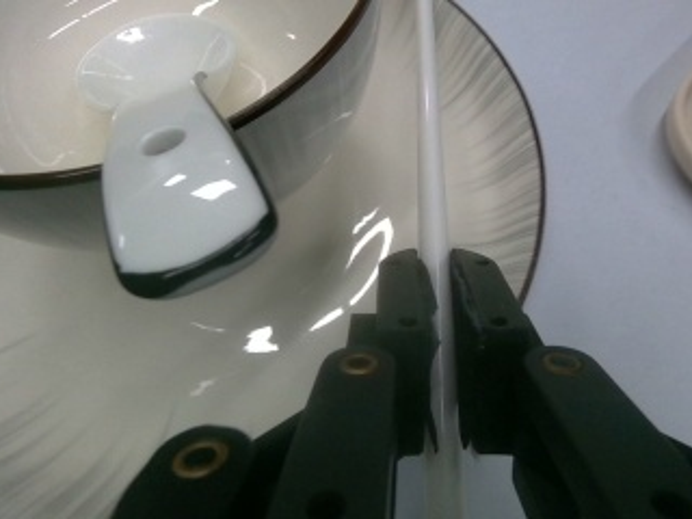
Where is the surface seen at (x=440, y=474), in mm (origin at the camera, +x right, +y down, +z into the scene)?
(17, 38, 82)

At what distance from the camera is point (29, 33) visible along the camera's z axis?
127 millimetres

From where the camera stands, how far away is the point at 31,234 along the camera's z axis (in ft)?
0.30

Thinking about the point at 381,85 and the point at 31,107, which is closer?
the point at 31,107

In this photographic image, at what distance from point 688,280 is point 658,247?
0.01m

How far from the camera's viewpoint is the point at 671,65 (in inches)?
6.85

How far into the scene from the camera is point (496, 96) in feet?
0.45

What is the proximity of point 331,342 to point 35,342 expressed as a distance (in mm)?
78

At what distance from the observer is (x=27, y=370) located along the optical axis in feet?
0.42

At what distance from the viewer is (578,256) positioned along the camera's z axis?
144 mm

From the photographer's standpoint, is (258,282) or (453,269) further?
(258,282)

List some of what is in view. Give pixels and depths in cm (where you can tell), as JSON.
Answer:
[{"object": "white chopstick", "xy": [429, 141]}, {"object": "plate", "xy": [288, 325], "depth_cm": 13.3}]

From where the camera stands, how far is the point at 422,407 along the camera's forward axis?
0.255ft

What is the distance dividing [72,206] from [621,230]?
0.15 metres

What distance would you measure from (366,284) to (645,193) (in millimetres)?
103

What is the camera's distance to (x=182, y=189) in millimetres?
56

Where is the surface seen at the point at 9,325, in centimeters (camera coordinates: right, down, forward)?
(-8.9, 1.8, 13.3)
